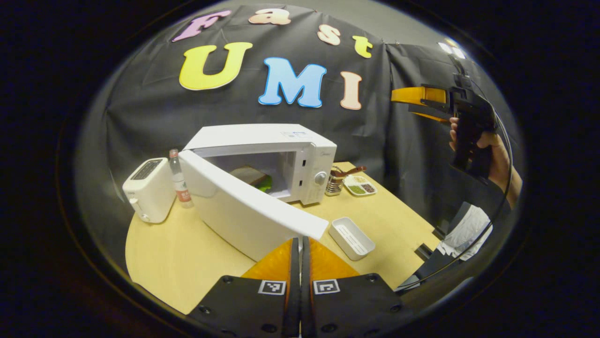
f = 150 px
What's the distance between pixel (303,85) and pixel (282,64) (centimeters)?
18.8
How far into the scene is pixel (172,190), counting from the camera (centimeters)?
42.6
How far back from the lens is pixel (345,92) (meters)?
0.819
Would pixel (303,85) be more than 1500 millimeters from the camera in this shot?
no
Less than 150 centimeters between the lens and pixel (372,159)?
yes
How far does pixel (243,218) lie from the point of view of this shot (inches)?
7.4
